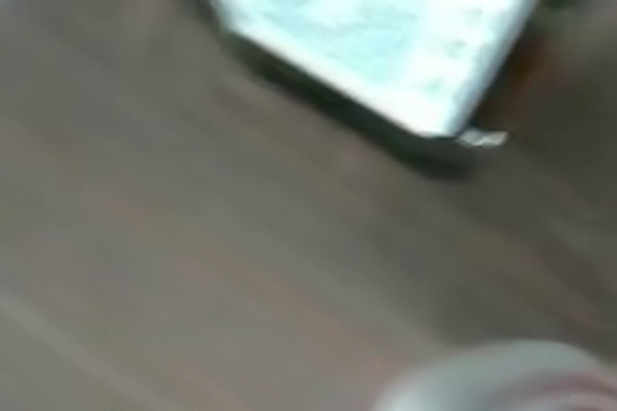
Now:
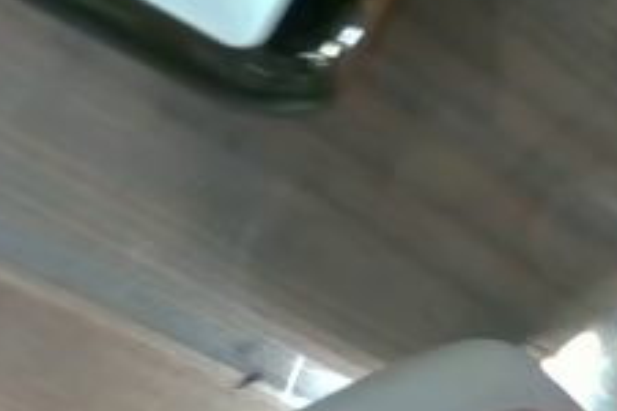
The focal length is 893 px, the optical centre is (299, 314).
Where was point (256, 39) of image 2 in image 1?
[436, 134]
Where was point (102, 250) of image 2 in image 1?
[346, 284]
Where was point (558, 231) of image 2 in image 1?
out of view
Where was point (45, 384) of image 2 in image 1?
[298, 376]
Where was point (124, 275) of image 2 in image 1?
[357, 301]
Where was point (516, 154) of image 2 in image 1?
[609, 231]
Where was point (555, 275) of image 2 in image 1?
out of view
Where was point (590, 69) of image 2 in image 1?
out of view
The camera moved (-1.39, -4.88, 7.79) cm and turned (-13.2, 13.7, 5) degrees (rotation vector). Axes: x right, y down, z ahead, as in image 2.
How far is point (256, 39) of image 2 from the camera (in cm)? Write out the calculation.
In image 1: (436, 134)
Lens distortion: small
Corrected for the turn = (436, 134) rotated by (13.2, -13.7, -5) degrees = (196, -96)
Shift in y = -96 - 39 = -135 px
Pixels from centre = -96 - 314 = -410 px
Depth = (focal length · move down - pixels from centre · move ahead) / shift = (893 · (-4.88) - (-410) · 7.79) / (-135) = (-4357.84 - (-3193.9)) / (-135) = -1163.94 / (-135) = 8.6 cm
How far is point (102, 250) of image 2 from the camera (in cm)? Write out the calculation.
In image 1: (346, 284)
Lens distortion: small
Corrected for the turn = (346, 284) rotated by (13.2, -13.7, -5) degrees = (115, 75)
Shift in y = 75 - 250 = -175 px
Pixels from centre = 75 - 314 = -239 px
Depth = (focal length · move down - pixels from centre · move ahead) / shift = (893 · (-4.88) - (-239) · 7.79) / (-175) = (-4357.84 - (-1861.81)) / (-175) = -2496.03 / (-175) = 14.3 cm
